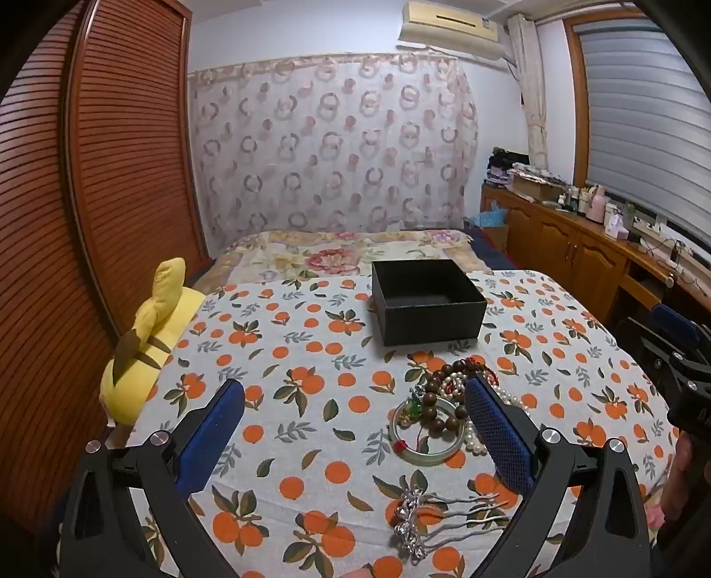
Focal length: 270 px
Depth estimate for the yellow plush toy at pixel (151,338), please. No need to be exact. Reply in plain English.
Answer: Looking through the camera, the yellow plush toy at pixel (151,338) is about 46 centimeters away.
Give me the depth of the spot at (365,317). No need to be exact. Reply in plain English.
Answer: The z-distance from the camera to the spot at (365,317) is 38 centimeters.
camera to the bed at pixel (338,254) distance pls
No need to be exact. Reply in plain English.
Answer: Looking through the camera, the bed at pixel (338,254) is about 131 centimeters away.
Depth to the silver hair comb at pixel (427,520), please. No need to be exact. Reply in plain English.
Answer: The distance between the lens and the silver hair comb at pixel (427,520) is 15 centimeters.
